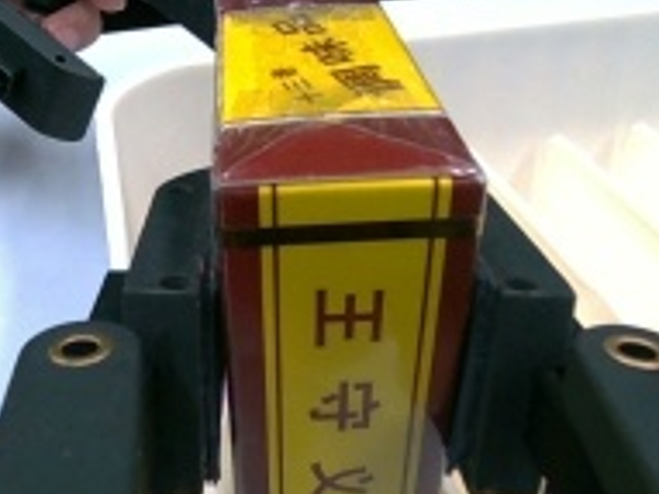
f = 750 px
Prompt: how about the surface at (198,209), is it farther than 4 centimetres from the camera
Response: Yes

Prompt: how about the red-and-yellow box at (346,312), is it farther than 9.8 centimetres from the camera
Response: No

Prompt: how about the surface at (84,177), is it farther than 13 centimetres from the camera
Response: Yes

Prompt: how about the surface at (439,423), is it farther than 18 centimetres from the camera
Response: No

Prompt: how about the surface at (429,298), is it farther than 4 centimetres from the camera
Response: Yes

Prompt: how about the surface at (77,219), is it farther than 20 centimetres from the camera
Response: Yes

